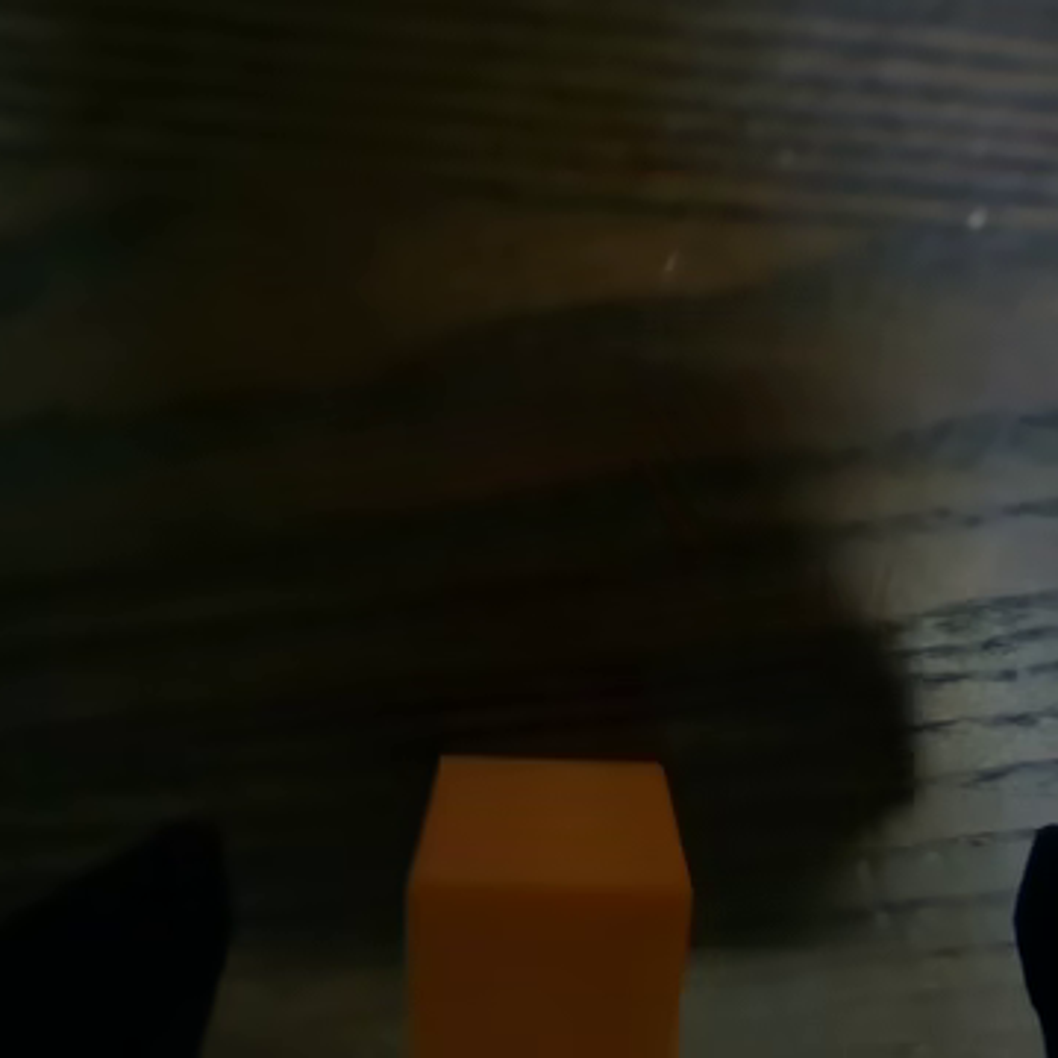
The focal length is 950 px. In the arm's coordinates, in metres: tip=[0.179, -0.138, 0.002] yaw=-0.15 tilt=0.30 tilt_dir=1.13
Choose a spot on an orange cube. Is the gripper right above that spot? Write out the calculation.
Orange cube: at (548, 900)
Spot straight below the gripper: (615, 881)
Gap right in the picture ≈ -0.007 m
Gap up in the picture ≈ 0.007 m
Picture right, in the arm's axes = (cos(yaw), sin(yaw)) = (cos(-0.15), sin(-0.15)) = (0.989, -0.149)
Picture up, in the arm's axes = (-sin(yaw), cos(yaw)) = (0.149, 0.989)
Move = gap right × picture right + gap up × picture up = -0.007 × (0.989, -0.149) + 0.007 × (0.149, 0.989) = (-0.006, 0.008) m
Target = tip + move = (0.179, -0.138) + (-0.006, 0.008) = (0.173, -0.130) m
Length of the move = √((-0.006)² + 0.008²) = 0.010 m
Lined up (within 0.02 m)? 0.010 < 0.02, so yes
